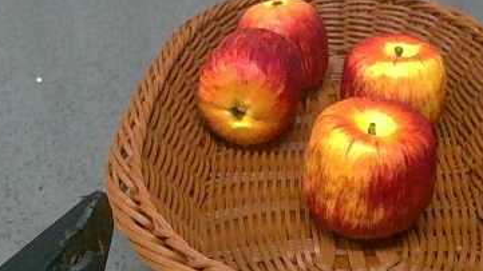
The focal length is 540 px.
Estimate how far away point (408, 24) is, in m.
0.44
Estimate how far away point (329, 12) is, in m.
0.46
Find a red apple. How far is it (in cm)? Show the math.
Pixel: (289, 16)
Opposite edges: (260, 2), (327, 64)
Size in pixels = sqrt((327 - 260)^2 + (64 - 2)^2) = 91 px
Actual size: about 6.7 cm
Distance = focal length * actual size / size in pixels = 540 * 6.7 / 91 = 39.8 cm
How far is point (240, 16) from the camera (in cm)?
43.0
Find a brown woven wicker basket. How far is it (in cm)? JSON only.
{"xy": [213, 212], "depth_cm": 29.6}
